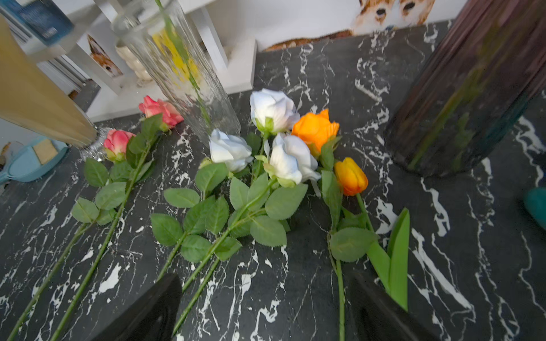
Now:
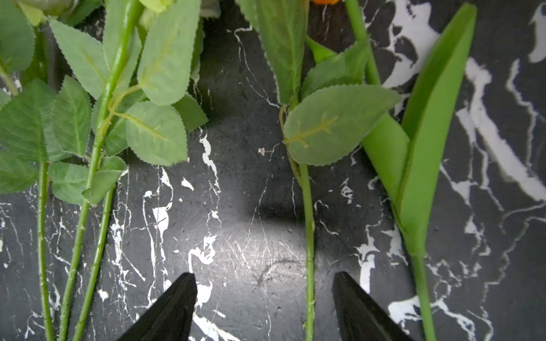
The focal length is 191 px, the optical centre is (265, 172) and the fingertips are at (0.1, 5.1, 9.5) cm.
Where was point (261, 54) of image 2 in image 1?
[318, 206]
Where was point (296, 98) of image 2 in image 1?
[335, 229]
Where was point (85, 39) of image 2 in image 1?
[242, 185]
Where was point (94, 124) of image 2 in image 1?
[232, 220]
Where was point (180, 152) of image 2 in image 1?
[281, 241]
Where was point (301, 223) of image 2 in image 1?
[336, 301]
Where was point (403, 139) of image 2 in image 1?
[387, 258]
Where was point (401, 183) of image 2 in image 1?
[389, 280]
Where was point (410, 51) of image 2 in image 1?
[386, 220]
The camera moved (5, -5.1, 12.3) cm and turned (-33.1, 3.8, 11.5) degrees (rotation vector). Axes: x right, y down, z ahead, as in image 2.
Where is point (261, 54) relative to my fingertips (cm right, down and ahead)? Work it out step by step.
In image 1: (318, 206)
Lens distortion: small
Corrected for the turn = (318, 206) rotated by (33.1, -3.8, -11.5) degrees = (302, 81)
Disparity in x = 302 − 261 = 41 px
Pixels from centre = 302 − 265 = 37 px
Depth = (focal length × move right − pixels from centre × move ahead) ÷ disparity = (191 × 5 − 37 × 12.3) ÷ 41 = (955 − 455.1) ÷ 41 = 499.9 ÷ 41 = 12.2 cm
Right of the camera ≈ -0.2 cm
Down from the camera ≈ -7.0 cm
From the fingertips = (right, down, depth) − fingertips = (-0.2, -7.0, 12.2) − (0.1, 5.1, 9.5) = (-0.3, -12.1, 2.7) cm
Is that point where the fingertips would close? no
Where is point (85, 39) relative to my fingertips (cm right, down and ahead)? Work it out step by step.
In image 1: (242, 185)
Lens distortion: small
Corrected for the turn = (242, 185) rotated by (33.1, -3.8, -11.5) degrees = (216, 72)
Disparity in x = 216 − 85 = 131 px
Pixels from centre = 216 − 265 = -49 px
Depth = (focal length × move right − pixels from centre × move ahead) ÷ disparity = (191 × 5 − (-49) × 12.3) ÷ 131 = (955 − (-602.7)) ÷ 131 = 1557.7 ÷ 131 = 11.9 cm
Right of the camera ≈ -11.2 cm
Down from the camera ≈ -7.8 cm
From the fingertips = (right, down, depth) − fingertips = (-11.2, -7.8, 11.9) − (0.1, 5.1, 9.5) = (-11.3, -12.9, 2.4) cm
Is that point where the fingertips would close? no
